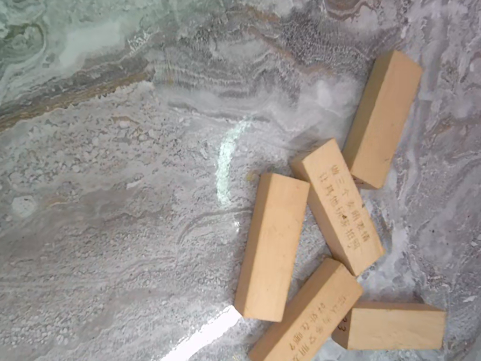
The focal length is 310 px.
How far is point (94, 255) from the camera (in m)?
0.161
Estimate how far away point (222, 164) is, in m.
0.176
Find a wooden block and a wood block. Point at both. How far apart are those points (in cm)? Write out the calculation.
Wooden block: at (292, 340), depth ≈ 17.8 cm
Wood block: at (280, 206), depth ≈ 17.1 cm
Offset in the image plane ≈ 7.2 cm
Depth offset = 17.8 − 17.1 = 0.7 cm
Straight-line distance = √(offset in the image plane² + depth offset²) = √(7.2² + 0.7²) = 7.2 cm
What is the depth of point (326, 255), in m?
0.198
